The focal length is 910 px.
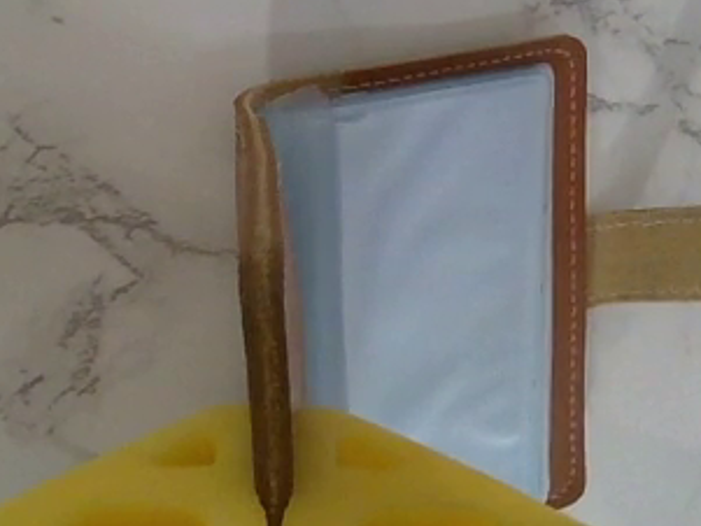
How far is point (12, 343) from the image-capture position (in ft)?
0.43

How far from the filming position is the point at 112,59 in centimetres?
13.2

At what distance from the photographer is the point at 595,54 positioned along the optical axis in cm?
20.0

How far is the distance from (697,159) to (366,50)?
0.11 m

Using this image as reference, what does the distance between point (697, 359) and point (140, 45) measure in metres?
0.17

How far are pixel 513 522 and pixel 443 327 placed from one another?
10.4 centimetres

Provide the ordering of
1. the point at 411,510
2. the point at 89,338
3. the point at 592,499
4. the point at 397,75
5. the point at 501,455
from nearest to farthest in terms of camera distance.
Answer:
the point at 411,510 → the point at 89,338 → the point at 397,75 → the point at 501,455 → the point at 592,499

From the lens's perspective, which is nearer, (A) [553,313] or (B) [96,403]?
(B) [96,403]

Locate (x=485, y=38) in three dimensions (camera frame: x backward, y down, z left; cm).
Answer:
(-17.9, -4.4, -2.6)

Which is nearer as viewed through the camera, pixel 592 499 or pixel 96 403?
pixel 96 403

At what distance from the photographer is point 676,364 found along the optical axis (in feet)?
0.79

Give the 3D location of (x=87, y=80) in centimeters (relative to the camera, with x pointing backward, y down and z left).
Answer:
(-13.1, -2.7, 3.9)

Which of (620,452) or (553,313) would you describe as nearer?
(553,313)

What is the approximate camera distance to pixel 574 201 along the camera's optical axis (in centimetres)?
19.1

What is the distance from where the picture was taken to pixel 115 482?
75mm

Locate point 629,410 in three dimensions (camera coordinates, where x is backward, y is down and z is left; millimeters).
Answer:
(-233, 35, -67)

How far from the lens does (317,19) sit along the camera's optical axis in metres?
0.15

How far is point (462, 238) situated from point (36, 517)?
0.12m

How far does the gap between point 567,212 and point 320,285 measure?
6.3cm

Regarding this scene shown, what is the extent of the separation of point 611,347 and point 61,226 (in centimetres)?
13.9

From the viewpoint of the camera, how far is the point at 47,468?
140 mm

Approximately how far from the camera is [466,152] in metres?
0.17

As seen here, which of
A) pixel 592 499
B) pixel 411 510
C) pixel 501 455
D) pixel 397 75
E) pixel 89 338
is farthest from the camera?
pixel 592 499
